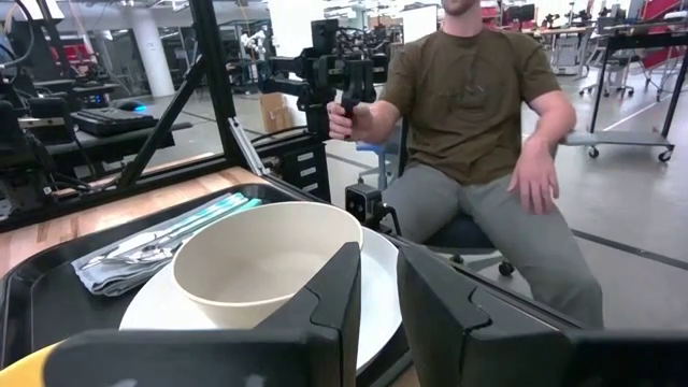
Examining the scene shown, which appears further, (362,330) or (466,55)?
(466,55)

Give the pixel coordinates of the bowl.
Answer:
[269, 258]

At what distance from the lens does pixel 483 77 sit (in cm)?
81.2

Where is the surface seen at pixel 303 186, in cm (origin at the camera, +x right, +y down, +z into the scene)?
(-10.8, -2.5, 87.0)

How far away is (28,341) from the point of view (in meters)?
0.31

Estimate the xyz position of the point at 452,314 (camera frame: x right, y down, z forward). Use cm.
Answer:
(1.9, 2.1, 6.3)

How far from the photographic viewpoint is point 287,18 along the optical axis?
334.8 cm

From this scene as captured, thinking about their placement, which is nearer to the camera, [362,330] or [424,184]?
[362,330]

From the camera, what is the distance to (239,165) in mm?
741

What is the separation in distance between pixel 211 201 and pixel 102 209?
0.675 ft

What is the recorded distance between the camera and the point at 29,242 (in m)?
0.50

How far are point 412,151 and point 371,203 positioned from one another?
52.6 cm

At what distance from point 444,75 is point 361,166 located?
181.3 centimetres

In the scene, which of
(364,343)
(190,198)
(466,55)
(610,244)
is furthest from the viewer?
(610,244)

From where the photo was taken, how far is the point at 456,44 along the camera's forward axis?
0.82 meters

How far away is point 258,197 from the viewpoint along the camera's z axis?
58.2 cm

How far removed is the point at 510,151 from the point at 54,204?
0.94 meters

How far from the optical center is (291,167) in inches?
32.76

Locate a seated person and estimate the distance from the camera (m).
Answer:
(472,128), 0.837 m
